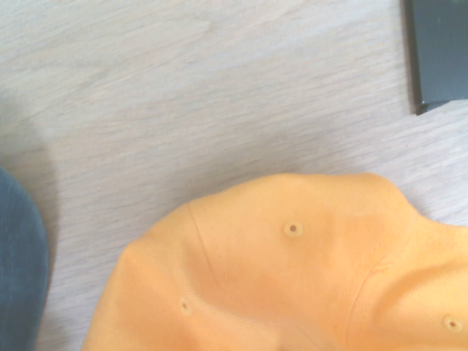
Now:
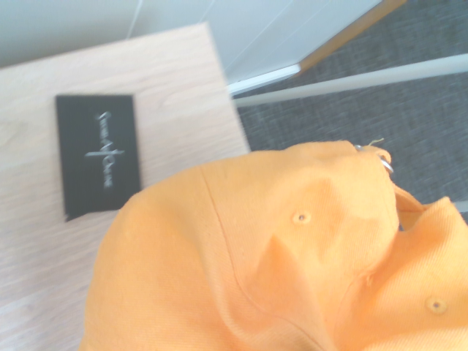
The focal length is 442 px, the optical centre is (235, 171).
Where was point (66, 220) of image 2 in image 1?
[416, 112]
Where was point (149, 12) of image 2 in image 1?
out of view
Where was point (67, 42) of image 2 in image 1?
out of view
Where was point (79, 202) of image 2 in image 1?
[436, 83]
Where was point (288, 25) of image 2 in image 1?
out of view
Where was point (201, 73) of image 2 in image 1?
out of view
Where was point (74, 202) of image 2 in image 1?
[428, 83]
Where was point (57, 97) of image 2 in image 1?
out of view
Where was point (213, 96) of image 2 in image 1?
out of view
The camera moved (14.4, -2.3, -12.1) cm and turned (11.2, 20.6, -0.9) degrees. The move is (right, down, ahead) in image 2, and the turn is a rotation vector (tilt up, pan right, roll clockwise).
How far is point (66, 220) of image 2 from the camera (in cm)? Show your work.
Match in image 1: (416, 112)
Lens distortion: small
Without the rotation = (416, 112) rotated by (-11.2, -20.6, 0.9) degrees = (247, 202)
Parallax in x = 247 - 66 = 181 px
Pixels from centre = 247 - 235 = 12 px
Depth = (focal length * move right - pixels from centre * move ahead) / parallax = (442 * 14.4 - 12 * (-12.1)) / 181 = (6364.8 - (-145.2)) / 181 = 6510 / 181 = 36.0 cm
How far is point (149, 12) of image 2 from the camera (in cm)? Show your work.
Match in image 1: out of view, so can't triangulate
Depth by eye ≈ 50.8 cm
